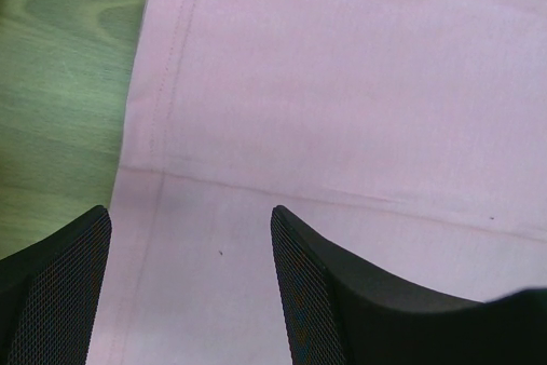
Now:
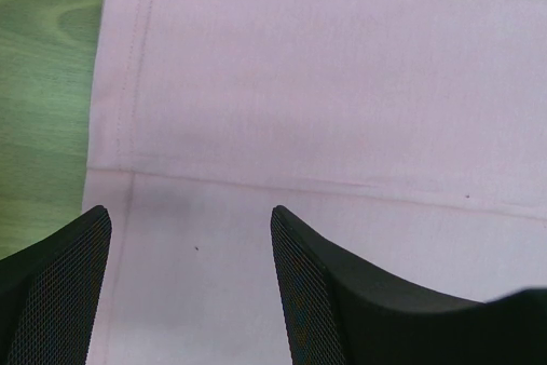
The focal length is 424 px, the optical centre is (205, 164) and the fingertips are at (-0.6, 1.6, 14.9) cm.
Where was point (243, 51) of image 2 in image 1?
[281, 59]
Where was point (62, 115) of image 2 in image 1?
[95, 111]
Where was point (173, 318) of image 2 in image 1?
[192, 321]
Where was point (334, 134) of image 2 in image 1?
[366, 148]
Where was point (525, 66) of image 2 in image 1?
out of view
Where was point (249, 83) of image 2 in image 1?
[285, 92]
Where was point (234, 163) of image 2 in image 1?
[265, 171]
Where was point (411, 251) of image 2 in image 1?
[432, 268]
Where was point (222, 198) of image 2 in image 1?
[250, 204]
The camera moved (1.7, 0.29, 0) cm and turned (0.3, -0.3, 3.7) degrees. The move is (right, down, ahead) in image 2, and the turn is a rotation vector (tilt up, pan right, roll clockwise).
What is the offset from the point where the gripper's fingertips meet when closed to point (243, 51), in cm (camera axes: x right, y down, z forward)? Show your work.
Match in image 1: (281, 59)
Lens distortion: small
Without the rotation = (281, 59) rotated by (-0.3, 0.3, -3.7) degrees = (276, 57)
Shift in x = 276 − 243 = 33 px
Pixels from centre = 276 − 205 = 71 px
Depth = (focal length × move right − pixels from centre × move ahead) / shift = (424 × 1.7 − 71 × 0) / 33 = (720.8 − 0) / 33 = 720.8 / 33 = 21.8 cm
Right of the camera = (x − centre x) × depth / focal length = (243 − 205) × 21.8 / 424 = 2.0 cm
Down from the camera = (y − centre y) × depth / focal length = (51 − 164) × 21.8 / 424 = -5.8 cm
From the fingertips = (right, down, depth) − fingertips = (2.0, -5.8, 21.8) − (-0.6, 1.6, 14.9) = (2.6, -7.4, 6.9) cm
Between the fingers? no
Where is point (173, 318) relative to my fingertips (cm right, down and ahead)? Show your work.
Match in image 1: (192, 321)
Lens distortion: small
Without the rotation = (192, 321) rotated by (-0.3, 0.3, -3.7) degrees = (204, 324)
Shift in x = 204 − 173 = 31 px
Pixels from centre = 204 − 205 = -1 px
Depth = (focal length × move right − pixels from centre × move ahead) / shift = (424 × 1.7 − (-1) × 0) / 31 = (720.8 − 0) / 31 = 720.8 / 31 = 23.3 cm
Right of the camera = (x − centre x) × depth / focal length = (173 − 205) × 23.3 / 424 = -1.8 cm
Down from the camera = (y − centre y) × depth / focal length = (318 − 164) × 23.3 / 424 = 8.5 cm
From the fingertips = (right, down, depth) − fingertips = (-1.8, 8.5, 23.3) − (-0.6, 1.6, 14.9) = (-1.2, 6.9, 8.4) cm
Between the fingers? no
